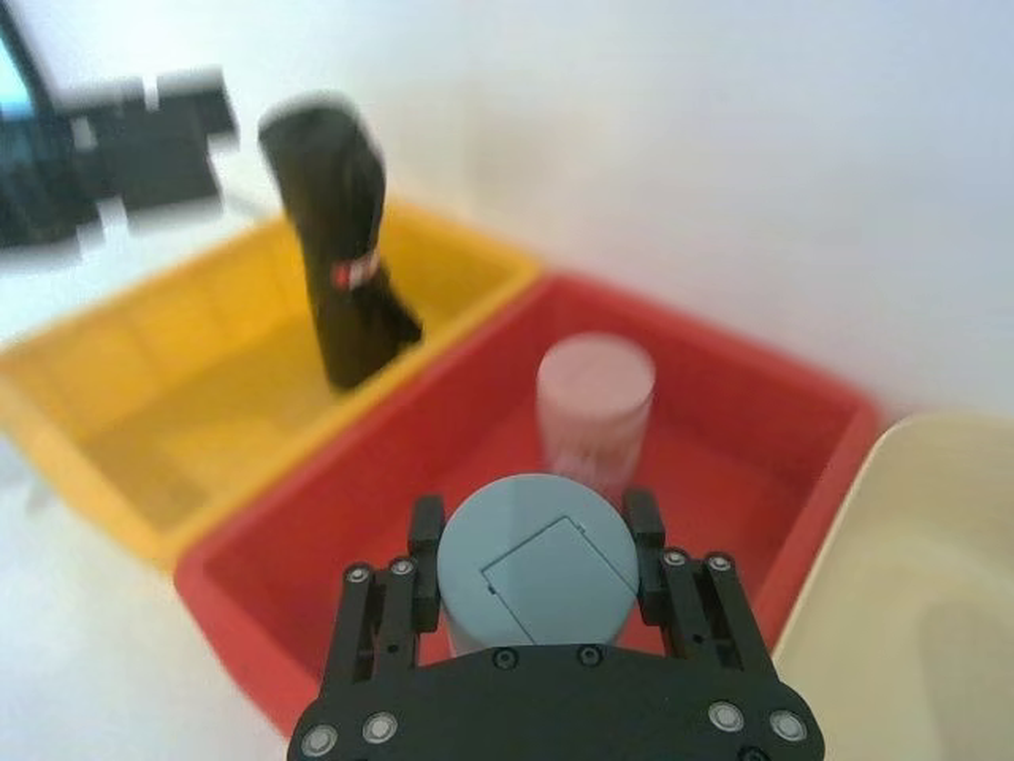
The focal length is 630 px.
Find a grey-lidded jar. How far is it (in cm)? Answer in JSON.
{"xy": [537, 563], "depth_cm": 14.2}
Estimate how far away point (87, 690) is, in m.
0.258
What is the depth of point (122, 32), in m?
0.519
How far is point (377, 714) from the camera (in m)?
0.096
